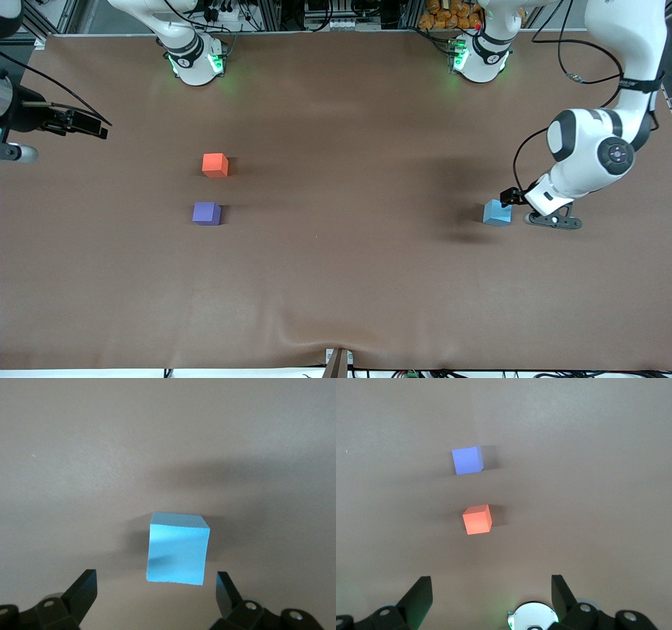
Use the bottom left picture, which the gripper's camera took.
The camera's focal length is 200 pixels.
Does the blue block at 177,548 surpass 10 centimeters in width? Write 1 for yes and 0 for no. 0
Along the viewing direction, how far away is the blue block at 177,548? Approximately 19 centimeters
